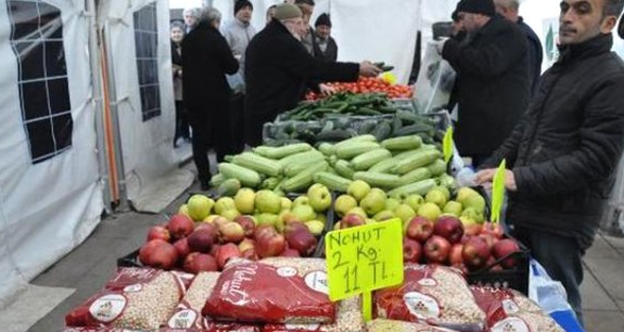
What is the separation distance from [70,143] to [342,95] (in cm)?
241

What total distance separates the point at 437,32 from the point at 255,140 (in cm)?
532

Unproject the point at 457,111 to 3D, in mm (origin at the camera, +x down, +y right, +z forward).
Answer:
(-419, 1115, 4400)

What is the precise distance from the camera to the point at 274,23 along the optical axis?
4870mm

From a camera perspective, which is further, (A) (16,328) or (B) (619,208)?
(B) (619,208)

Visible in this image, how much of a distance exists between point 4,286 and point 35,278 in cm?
34

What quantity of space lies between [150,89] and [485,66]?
4.06m

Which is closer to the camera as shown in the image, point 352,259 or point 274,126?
point 352,259

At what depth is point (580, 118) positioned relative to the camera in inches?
88.0

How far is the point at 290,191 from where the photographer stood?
2.70 meters

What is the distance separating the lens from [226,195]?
2590 millimetres

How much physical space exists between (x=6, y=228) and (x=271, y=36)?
2.51 m

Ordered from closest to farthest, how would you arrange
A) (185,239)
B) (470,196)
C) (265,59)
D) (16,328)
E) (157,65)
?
(185,239) < (470,196) < (16,328) < (265,59) < (157,65)

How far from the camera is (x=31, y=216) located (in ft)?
14.1

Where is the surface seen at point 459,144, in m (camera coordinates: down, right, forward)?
(-0.17, 1.12, 4.37)

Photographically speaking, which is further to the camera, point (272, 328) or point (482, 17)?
point (482, 17)

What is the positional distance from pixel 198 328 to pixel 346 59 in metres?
10.2

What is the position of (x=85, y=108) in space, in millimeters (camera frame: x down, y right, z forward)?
(-519, -2029, 5125)

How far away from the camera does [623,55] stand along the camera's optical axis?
4946mm

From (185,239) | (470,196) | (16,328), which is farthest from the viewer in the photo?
(16,328)

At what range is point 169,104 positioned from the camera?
7.25 meters

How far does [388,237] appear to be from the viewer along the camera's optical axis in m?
1.53

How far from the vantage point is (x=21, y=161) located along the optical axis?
4135 mm
